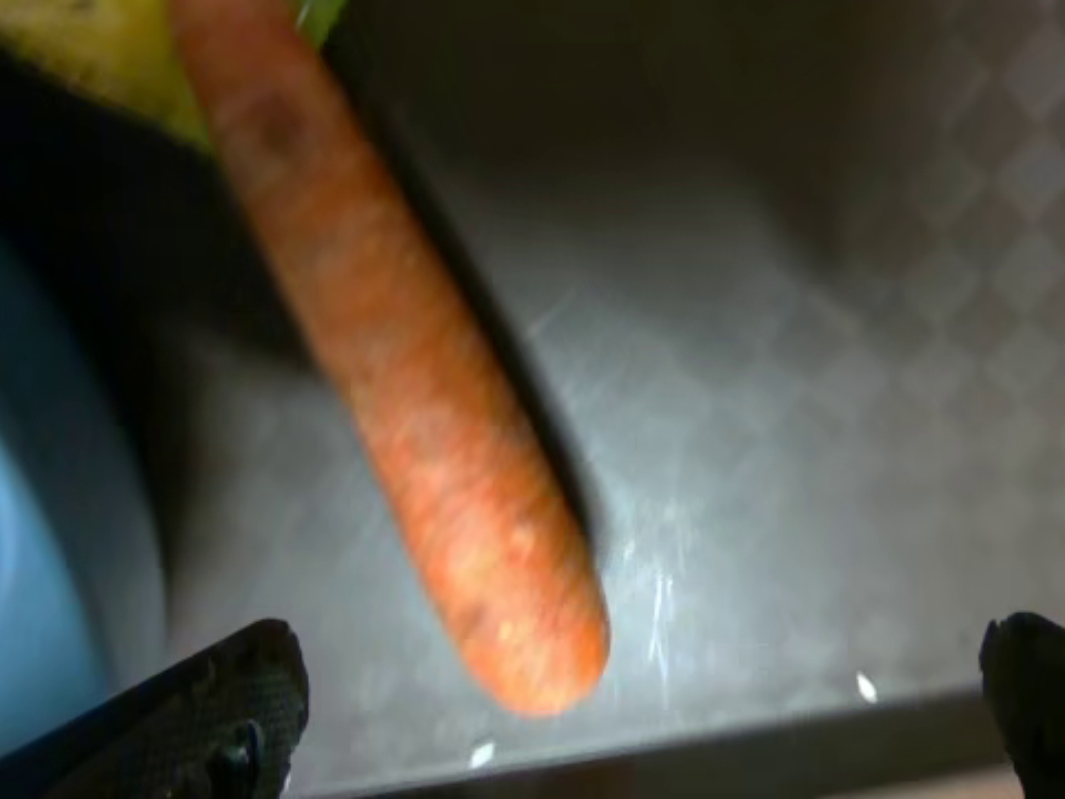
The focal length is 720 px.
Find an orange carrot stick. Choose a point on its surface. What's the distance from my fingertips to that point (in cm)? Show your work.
Where the fingertips would meet: at (633, 656), depth ≈ 9.5 cm
Orange carrot stick: at (498, 553), depth ≈ 11.4 cm
Forward = object depth - fingertip depth = 11.4 - 9.5 = 1.9 cm
Right of the fingertips ≈ -2.2 cm
Down from the fingertips ≈ -1.0 cm
Straight-line distance = √(forward² + right² + down²) = √(1.9² + (-2.2)² + (-1.0)²) = 3.1 cm
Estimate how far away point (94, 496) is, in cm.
9.8
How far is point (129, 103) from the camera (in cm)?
10.7
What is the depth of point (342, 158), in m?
0.101
